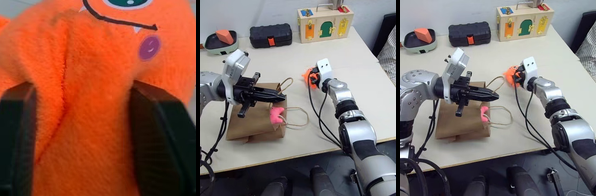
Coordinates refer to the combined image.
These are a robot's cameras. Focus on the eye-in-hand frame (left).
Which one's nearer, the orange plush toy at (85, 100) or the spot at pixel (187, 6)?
The orange plush toy at (85, 100).

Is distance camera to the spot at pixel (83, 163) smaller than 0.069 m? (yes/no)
No.

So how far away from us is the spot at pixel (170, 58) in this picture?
0.103 m.

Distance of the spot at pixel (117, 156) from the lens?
0.088 m.

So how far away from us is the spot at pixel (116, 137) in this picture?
0.088 m.

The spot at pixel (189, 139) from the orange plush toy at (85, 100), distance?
0.031 m.

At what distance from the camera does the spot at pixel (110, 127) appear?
0.088 m.

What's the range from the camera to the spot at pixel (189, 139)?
0.070 m.

